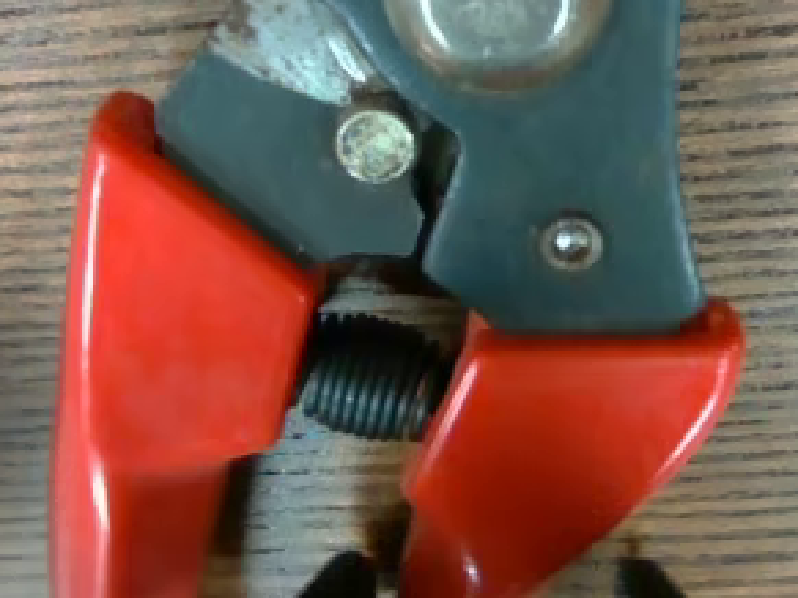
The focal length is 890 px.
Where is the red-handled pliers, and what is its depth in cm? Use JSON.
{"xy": [415, 113], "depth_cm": 6.2}
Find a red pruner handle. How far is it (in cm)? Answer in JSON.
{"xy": [190, 303], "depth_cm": 6.8}
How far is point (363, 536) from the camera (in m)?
0.097
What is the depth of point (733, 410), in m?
0.087
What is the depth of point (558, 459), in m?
0.073
